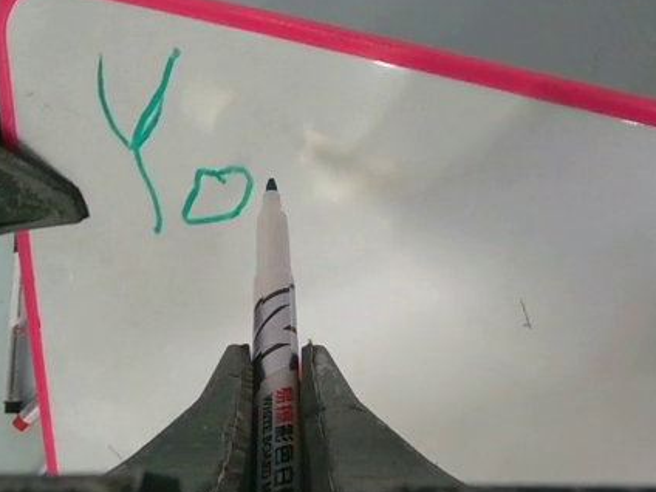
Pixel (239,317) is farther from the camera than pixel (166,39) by 3.7 centimetres.
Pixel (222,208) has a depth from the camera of 22.9 centimetres.
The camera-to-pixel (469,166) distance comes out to 20.3 centimetres.
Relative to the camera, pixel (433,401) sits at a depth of 22.9 centimetres.
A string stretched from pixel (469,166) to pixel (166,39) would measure 10.2 centimetres.
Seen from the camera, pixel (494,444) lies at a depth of 22.8 centimetres.
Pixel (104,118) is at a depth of 22.2 centimetres.
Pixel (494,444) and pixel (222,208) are 12.4 centimetres apart.
